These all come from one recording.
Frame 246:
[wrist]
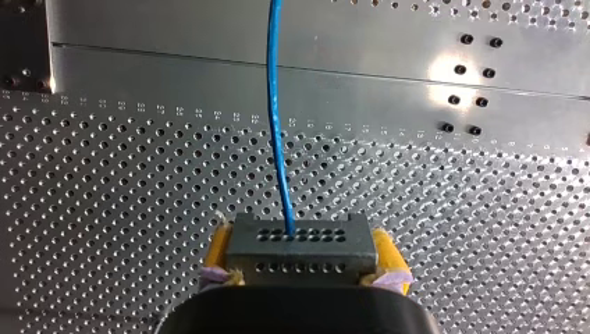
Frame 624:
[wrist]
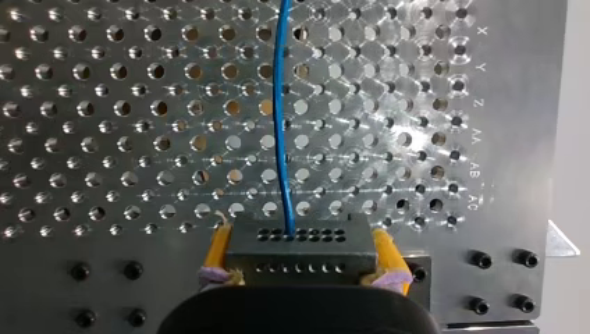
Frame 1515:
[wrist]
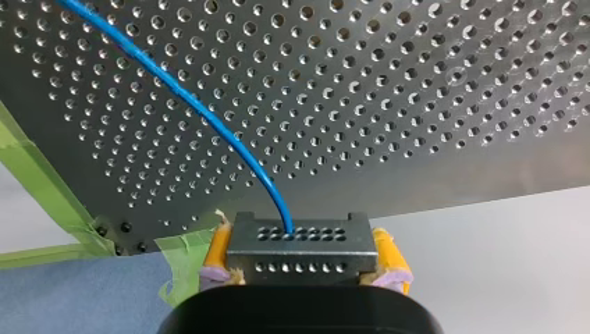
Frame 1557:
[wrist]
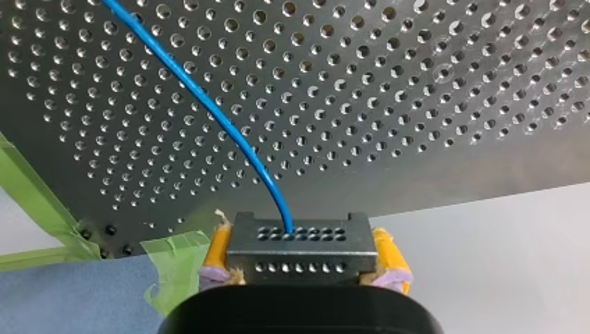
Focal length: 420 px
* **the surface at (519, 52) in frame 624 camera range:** 10 inches
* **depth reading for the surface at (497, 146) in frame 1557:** 13 inches
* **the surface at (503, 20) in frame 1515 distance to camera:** 11 inches
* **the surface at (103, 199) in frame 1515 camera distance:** 16 inches
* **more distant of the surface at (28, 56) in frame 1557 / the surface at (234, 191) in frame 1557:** The surface at (234, 191) in frame 1557
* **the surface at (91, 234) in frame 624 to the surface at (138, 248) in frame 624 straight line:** 1 inch
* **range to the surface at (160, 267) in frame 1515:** 23 inches
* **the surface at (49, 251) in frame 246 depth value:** 19 inches
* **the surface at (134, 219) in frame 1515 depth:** 16 inches
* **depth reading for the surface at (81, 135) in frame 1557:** 14 inches
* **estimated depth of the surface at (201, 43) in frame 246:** 17 inches
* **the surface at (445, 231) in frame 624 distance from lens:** 10 inches
